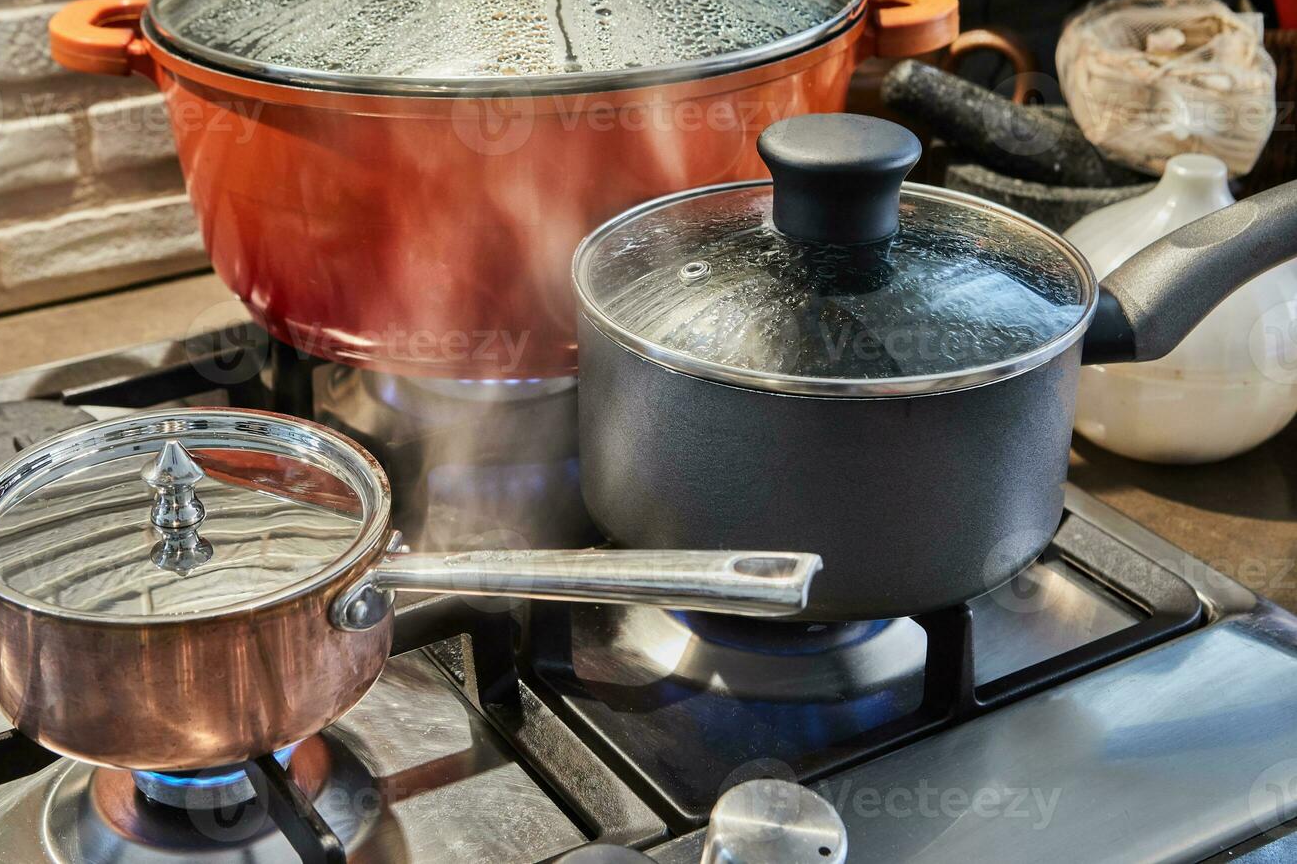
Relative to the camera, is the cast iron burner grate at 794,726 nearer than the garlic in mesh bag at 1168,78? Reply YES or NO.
YES

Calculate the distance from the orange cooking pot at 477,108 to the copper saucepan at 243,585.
8.0 inches

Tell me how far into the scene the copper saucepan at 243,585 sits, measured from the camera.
28.2 inches

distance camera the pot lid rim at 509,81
31.7 inches

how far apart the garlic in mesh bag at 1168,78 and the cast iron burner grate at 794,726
15.6 inches

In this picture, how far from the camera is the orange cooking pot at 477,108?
31.9 inches

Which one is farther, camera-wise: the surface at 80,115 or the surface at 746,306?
the surface at 80,115

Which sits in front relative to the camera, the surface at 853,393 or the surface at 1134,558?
the surface at 853,393

